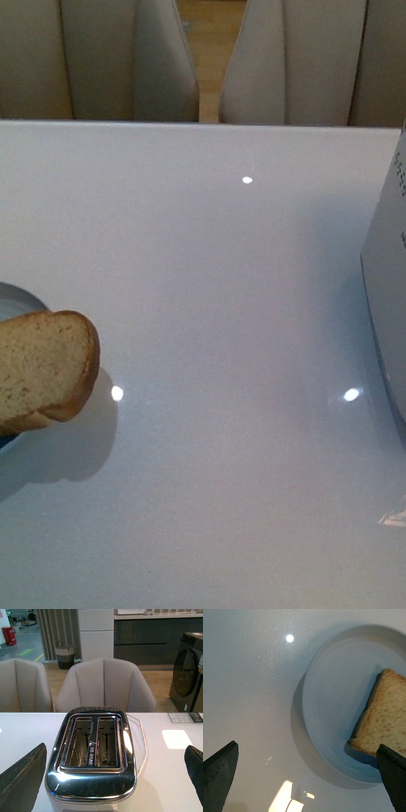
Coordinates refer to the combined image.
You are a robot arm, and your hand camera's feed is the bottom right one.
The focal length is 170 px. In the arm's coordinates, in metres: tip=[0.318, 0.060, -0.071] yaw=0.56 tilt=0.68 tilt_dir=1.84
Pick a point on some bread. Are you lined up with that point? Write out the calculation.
Bread: pixel (397, 723)
Where the gripper would land, going straight down: (275, 740)
Offset right in the picture ≈ 0.136 m
Offset up in the picture ≈ 0.023 m
Picture right, in the arm's axes = (cos(yaw), sin(yaw)) = (cos(0.56), sin(0.56)) = (0.847, 0.531)
Picture up, in the arm's axes = (-sin(yaw), cos(yaw)) = (-0.531, 0.847)
Move = offset right × picture right + offset up × picture up = 0.136 × (0.847, 0.531) + 0.023 × (-0.531, 0.847) = (0.103, 0.092) m
New position = tip + move = (0.318, 0.060) + (0.103, 0.092) = (0.421, 0.152) m
Distance to move = √(0.103² + 0.092²) = 0.138 m
Lined up (within 0.02 m)? 0.138 ≥ 0.02, so no
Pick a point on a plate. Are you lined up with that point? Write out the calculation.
Plate: pixel (338, 693)
Where the gripper would land, going straight down: (275, 740)
Offset right in the picture ≈ 0.079 m
Offset up in the picture ≈ 0.062 m
Picture right, in the arm's axes = (cos(yaw), sin(yaw)) = (cos(0.56), sin(0.56)) = (0.847, 0.531)
Picture up, in the arm's axes = (-sin(yaw), cos(yaw)) = (-0.531, 0.847)
Move = offset right × picture right + offset up × picture up = 0.079 × (0.847, 0.531) + 0.062 × (-0.531, 0.847) = (0.034, 0.094) m
New position = tip + move = (0.318, 0.060) + (0.034, 0.094) = (0.352, 0.154) m
Distance to move = √(0.034² + 0.094²) = 0.100 m
Lined up (within 0.02 m)? 0.100 ≥ 0.02, so no
